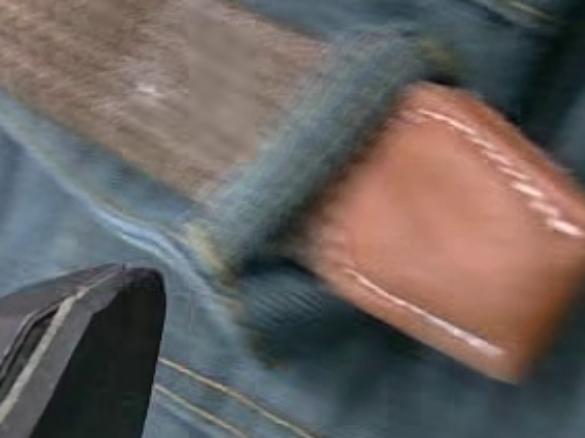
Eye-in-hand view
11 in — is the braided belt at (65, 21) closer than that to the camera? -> Yes
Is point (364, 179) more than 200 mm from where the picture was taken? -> No
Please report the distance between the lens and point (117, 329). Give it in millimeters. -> 80 mm
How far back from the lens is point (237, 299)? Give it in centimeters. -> 10.3 cm
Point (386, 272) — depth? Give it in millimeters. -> 98 mm
